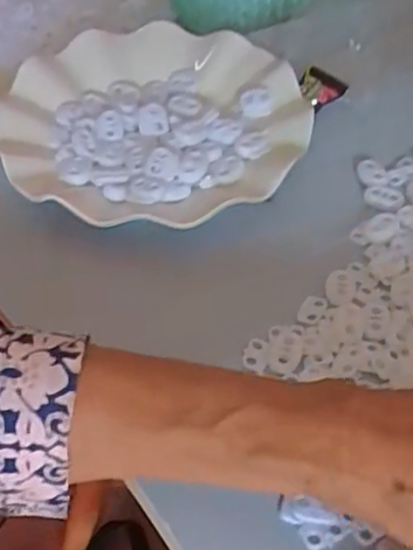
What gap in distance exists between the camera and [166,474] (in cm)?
26.2

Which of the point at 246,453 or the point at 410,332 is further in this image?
the point at 410,332

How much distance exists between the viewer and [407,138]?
18.32 inches

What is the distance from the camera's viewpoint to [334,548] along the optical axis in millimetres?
282

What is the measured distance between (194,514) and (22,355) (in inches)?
3.84

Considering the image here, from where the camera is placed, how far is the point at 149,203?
15.61 inches

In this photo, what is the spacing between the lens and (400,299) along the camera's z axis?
1.210 feet

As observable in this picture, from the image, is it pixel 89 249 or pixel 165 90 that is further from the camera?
pixel 165 90

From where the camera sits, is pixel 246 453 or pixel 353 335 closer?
pixel 246 453

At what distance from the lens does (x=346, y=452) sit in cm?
23.8

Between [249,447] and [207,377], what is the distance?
0.106 feet

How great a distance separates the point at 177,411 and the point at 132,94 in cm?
27.8

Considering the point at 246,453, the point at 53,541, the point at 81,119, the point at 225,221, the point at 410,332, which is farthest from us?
the point at 53,541

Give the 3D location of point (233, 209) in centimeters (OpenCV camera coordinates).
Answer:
(1.4, -3.4, 39.3)

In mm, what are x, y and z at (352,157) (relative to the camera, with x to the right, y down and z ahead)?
(86, -68, 447)

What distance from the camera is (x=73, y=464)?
261 millimetres

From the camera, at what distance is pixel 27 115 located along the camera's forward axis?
457mm

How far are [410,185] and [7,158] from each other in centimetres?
23.0

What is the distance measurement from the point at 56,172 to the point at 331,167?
15.8cm

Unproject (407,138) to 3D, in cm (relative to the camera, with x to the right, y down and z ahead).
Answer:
(12.2, -8.1, 46.5)

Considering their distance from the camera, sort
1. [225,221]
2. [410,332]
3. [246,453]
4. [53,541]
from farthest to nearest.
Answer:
[53,541] → [225,221] → [410,332] → [246,453]

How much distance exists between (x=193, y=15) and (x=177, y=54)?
0.16 m

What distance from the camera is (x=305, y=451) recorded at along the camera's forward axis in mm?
240
